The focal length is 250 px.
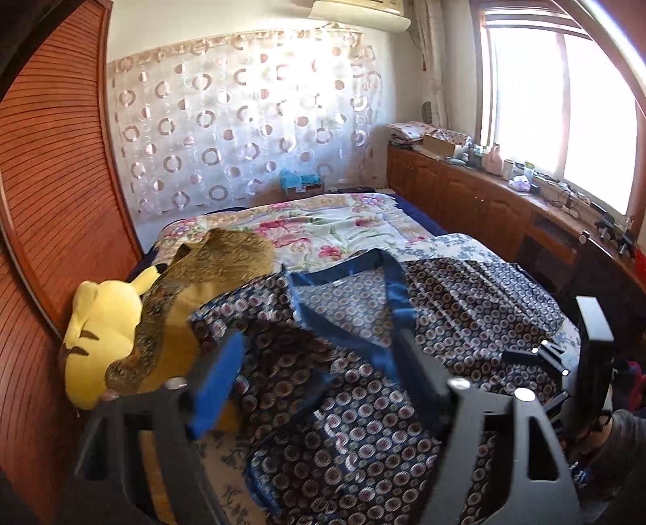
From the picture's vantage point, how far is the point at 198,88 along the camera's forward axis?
1352 millimetres

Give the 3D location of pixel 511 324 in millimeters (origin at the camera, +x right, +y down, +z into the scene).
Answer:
(323, 87, 316)

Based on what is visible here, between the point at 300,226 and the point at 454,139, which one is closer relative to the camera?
the point at 300,226

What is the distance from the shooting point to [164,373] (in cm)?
22.6

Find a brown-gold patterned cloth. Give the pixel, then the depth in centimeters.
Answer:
[218,259], 37.6 centimeters

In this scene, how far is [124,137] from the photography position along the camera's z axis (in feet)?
4.347

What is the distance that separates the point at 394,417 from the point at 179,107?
2.148m

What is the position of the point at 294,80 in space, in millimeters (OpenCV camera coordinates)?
(-177, -1513, 1549)

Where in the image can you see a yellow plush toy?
(101, 339)

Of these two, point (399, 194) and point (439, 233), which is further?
point (399, 194)

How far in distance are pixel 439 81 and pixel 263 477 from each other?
2.557 m

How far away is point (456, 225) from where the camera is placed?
1.590m

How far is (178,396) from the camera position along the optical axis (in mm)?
62

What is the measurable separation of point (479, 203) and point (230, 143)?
1.871 m

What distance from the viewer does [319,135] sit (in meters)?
1.876

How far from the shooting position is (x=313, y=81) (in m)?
1.590

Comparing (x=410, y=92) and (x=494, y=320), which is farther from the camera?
(x=410, y=92)

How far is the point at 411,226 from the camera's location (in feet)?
3.968

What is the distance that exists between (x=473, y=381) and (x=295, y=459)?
0.784 feet
